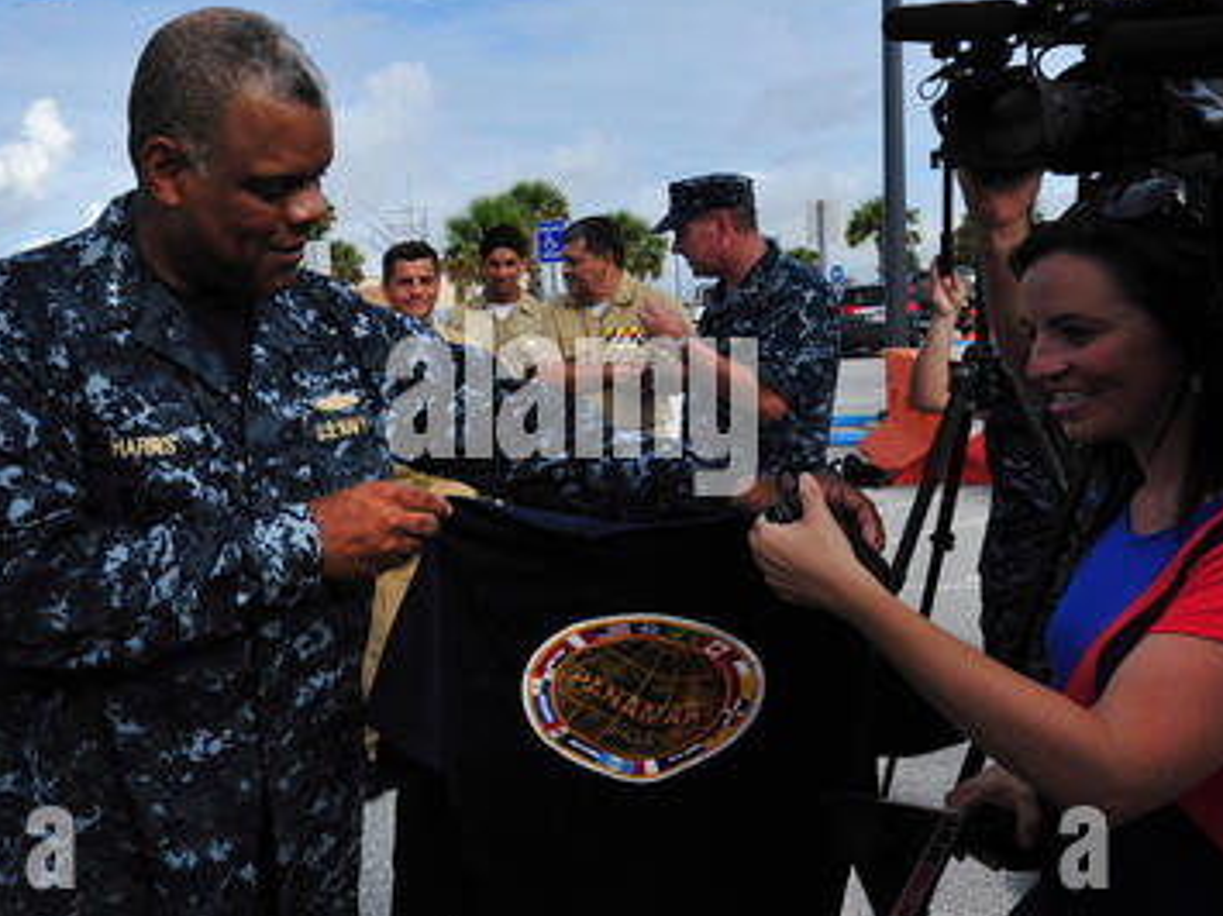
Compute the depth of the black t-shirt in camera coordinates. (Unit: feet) The depth is 5.4 feet.
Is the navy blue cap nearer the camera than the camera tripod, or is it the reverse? Pretty sure it's the camera tripod.
